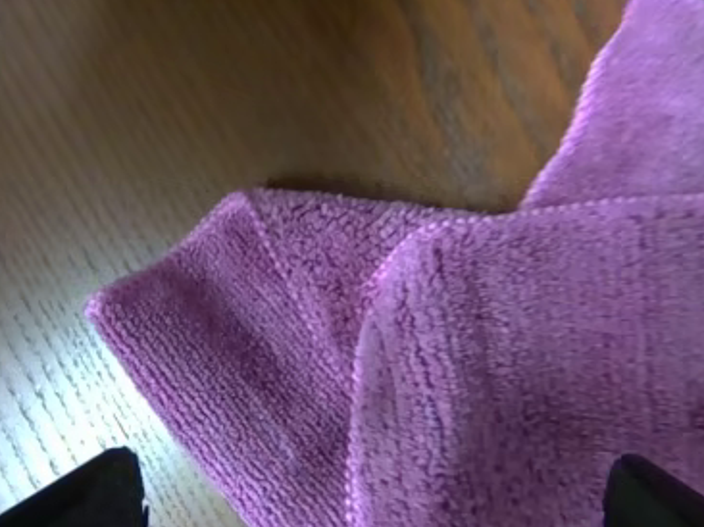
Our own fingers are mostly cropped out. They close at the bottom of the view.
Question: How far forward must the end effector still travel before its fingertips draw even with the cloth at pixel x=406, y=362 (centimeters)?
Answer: 5 centimeters

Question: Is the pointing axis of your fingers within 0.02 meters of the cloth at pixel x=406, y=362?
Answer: Yes

